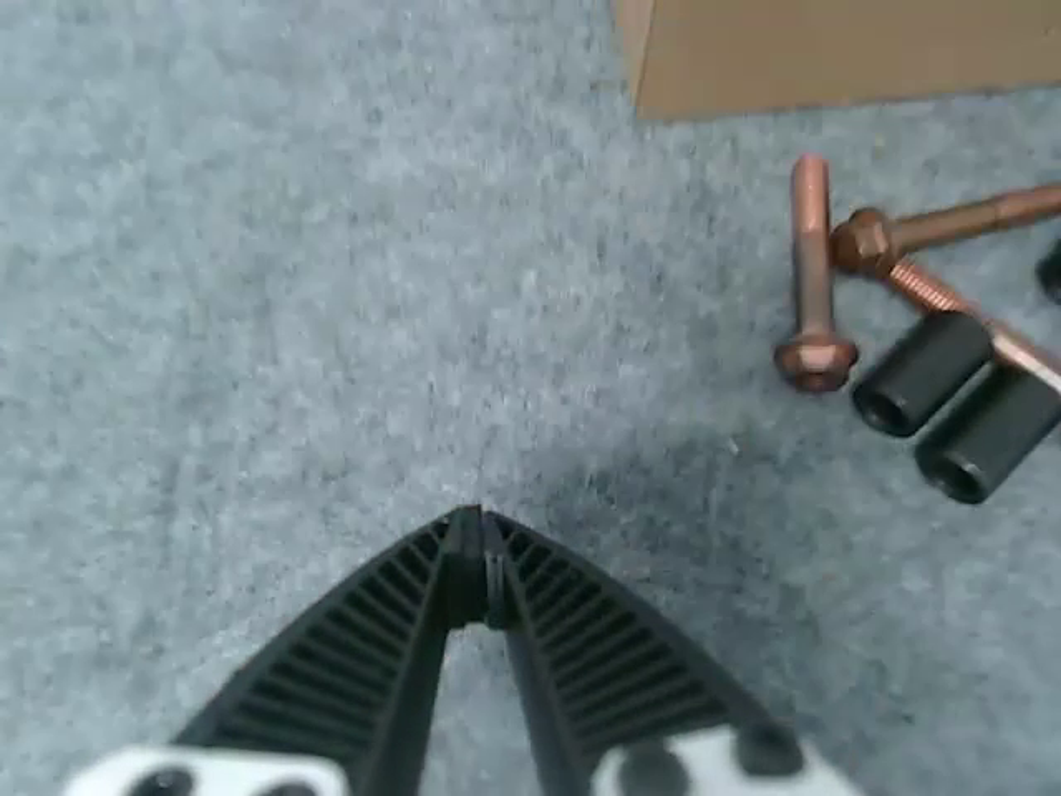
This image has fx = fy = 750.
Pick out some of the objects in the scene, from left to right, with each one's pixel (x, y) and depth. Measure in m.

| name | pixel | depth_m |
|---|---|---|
| cardboard box | [685, 58] | 0.209 |
| copper bolt | [816, 357] | 0.193 |
| copper bolt | [871, 241] | 0.204 |
| copper bolt | [905, 277] | 0.210 |
| black cylinder | [944, 350] | 0.193 |
| black cylinder | [978, 445] | 0.184 |
| black cylinder | [1048, 272] | 0.210 |

